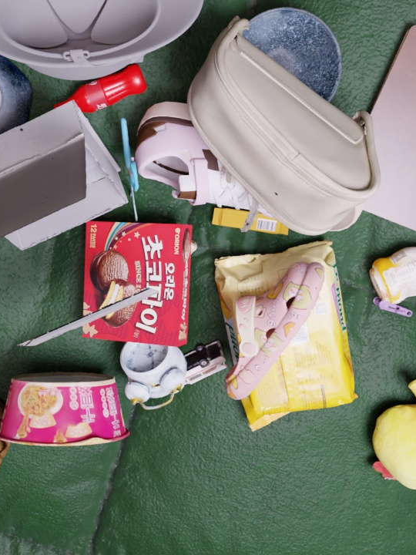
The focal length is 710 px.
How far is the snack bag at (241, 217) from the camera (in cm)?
92.6
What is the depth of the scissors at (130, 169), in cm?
87.5
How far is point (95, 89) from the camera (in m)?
0.874
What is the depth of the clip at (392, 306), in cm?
93.9
